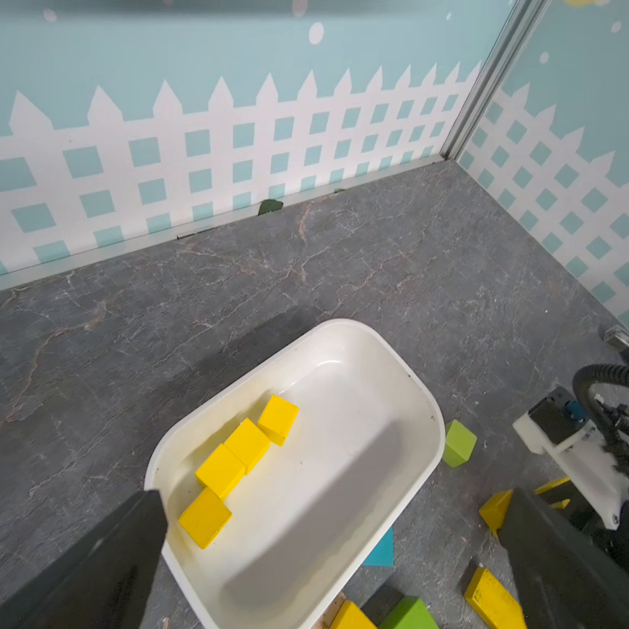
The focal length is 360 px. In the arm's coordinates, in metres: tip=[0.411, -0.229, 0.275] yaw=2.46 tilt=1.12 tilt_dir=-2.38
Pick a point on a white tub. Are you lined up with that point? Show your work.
White tub: at (341, 388)
Spot straight below the gripper: (253, 568)
Error right in the picture ~ 0.077 m
Error up in the picture ~ 0.156 m
Picture right, in the arm's axes = (cos(yaw), sin(yaw)) = (cos(2.46), sin(2.46)) = (-0.777, 0.630)
Picture up, in the arm's axes = (-sin(yaw), cos(yaw)) = (-0.630, -0.777)
Move = error right * picture right + error up * picture up = 0.077 * (-0.777, 0.630) + 0.156 * (-0.630, -0.777) = (-0.158, -0.073) m
New position = tip + move = (0.411, -0.229) + (-0.158, -0.073) = (0.253, -0.302) m
Distance to move = sqrt((-0.158)**2 + (-0.073)**2) = 0.174 m
Lined up (within 0.02 m)? 0.174 >= 0.02, so no
